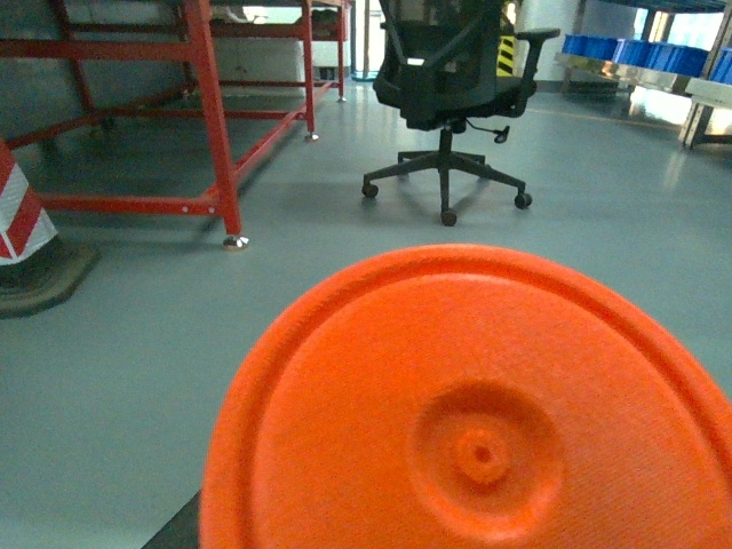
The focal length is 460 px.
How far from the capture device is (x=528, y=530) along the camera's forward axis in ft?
0.222

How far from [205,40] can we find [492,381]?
1.287 meters

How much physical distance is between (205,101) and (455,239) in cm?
84.5

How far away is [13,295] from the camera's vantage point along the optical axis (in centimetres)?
112.0

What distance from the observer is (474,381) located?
0.251 feet

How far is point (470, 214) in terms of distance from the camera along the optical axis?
1680 mm

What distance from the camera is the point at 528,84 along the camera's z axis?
5.067 feet

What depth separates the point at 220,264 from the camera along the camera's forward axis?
1.327 m

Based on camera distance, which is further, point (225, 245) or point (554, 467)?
point (225, 245)

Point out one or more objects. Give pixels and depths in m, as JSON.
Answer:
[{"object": "red-and-white striped cone", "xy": [29, 245], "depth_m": 1.140}, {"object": "orange round disc", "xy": [480, 413], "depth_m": 0.075}]

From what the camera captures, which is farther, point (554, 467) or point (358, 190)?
point (358, 190)

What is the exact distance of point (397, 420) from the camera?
7.4 centimetres

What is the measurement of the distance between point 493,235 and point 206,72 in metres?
0.980

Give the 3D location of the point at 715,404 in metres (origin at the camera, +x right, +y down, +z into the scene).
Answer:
(0.059, 0.021, 0.077)

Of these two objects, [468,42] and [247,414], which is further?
[468,42]

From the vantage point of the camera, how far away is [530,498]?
0.228 feet

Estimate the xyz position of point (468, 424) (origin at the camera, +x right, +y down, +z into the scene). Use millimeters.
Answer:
(15, 23, 74)

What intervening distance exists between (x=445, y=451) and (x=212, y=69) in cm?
130.5
